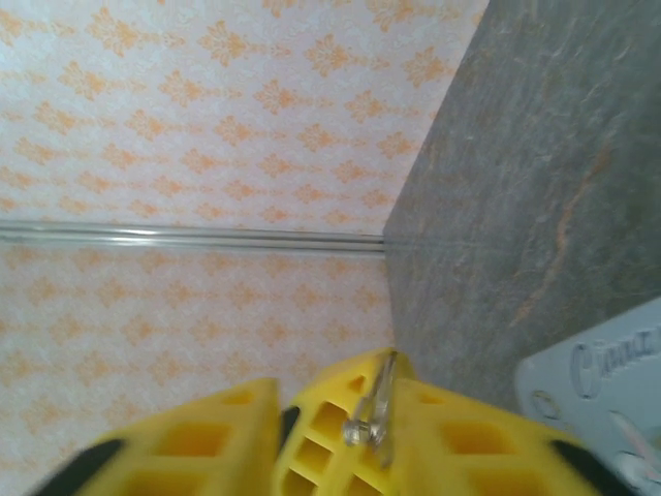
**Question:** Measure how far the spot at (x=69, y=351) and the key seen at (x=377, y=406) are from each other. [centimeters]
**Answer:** 75.9 centimetres

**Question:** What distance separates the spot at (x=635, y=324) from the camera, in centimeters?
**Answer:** 15.1 centimetres

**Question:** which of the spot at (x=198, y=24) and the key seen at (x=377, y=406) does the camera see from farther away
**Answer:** the spot at (x=198, y=24)

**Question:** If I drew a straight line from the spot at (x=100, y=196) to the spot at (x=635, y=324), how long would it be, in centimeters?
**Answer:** 79.5 centimetres

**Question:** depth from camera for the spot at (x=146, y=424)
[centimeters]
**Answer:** 7.0 centimetres

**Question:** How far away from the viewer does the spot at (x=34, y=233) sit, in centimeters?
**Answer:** 77.2 centimetres

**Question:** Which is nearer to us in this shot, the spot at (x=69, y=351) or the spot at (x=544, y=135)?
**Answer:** the spot at (x=544, y=135)

